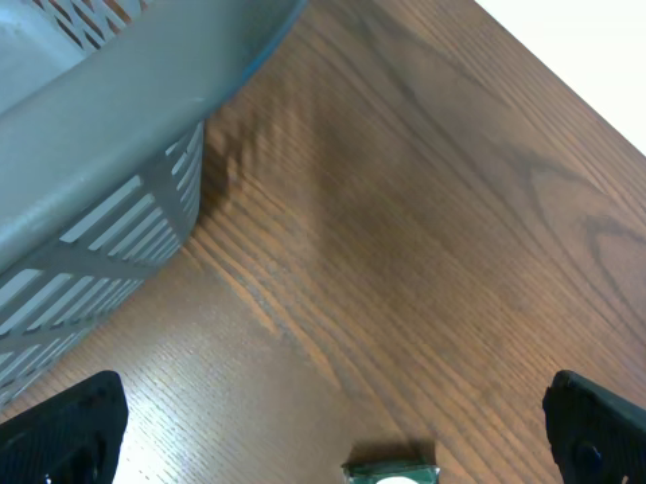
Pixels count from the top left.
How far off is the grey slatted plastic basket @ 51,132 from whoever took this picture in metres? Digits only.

0.081

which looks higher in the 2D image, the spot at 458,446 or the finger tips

the finger tips

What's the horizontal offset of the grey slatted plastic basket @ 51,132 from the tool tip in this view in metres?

left by 0.051

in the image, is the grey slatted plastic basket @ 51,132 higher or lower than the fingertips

higher

